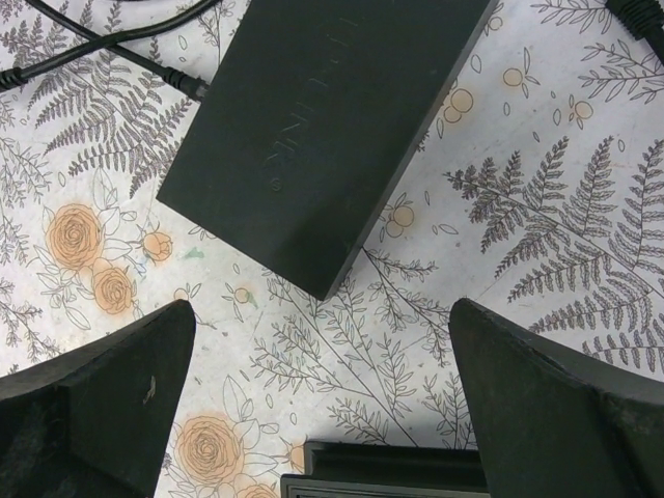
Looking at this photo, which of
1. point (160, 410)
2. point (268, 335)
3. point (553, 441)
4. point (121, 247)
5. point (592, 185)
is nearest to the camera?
point (553, 441)

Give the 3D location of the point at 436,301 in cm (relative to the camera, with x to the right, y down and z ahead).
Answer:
(5.0, 2.5, 21.5)

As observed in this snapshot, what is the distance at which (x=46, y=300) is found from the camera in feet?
0.881

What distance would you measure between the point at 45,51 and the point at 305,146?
19.0 cm

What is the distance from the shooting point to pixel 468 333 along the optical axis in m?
0.131

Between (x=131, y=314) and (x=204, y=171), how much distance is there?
0.331 feet

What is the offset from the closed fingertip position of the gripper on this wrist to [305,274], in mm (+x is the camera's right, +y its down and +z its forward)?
(-8, -9, 54)

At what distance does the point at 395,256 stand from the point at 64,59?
0.724 ft

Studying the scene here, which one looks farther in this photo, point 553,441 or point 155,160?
point 155,160

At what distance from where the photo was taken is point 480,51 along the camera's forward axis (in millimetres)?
210

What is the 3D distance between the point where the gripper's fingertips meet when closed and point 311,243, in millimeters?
58

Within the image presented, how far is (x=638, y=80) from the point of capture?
0.195 m

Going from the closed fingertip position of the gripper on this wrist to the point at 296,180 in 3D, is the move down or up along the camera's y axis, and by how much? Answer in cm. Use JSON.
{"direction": "up", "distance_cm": 5.1}

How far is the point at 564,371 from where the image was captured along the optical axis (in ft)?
0.278

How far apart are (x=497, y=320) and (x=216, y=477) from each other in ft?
0.642

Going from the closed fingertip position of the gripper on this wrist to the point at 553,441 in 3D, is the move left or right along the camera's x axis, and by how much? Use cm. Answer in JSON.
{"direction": "right", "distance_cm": 4.5}

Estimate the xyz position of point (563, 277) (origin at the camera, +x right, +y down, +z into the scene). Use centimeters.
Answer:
(10.4, 1.3, 20.2)

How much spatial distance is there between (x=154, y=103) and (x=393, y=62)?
139 mm

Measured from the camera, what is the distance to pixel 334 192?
20.0cm

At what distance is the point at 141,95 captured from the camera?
0.252m

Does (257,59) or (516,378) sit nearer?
(516,378)

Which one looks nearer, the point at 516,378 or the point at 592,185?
the point at 516,378

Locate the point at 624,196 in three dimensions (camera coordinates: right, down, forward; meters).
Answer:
(0.127, -0.023, 0.196)

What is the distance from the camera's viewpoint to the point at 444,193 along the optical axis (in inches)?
8.41

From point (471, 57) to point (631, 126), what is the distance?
0.247ft

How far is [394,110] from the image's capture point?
0.194 m

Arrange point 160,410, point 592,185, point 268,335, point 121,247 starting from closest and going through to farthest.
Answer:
point 160,410 < point 592,185 < point 268,335 < point 121,247
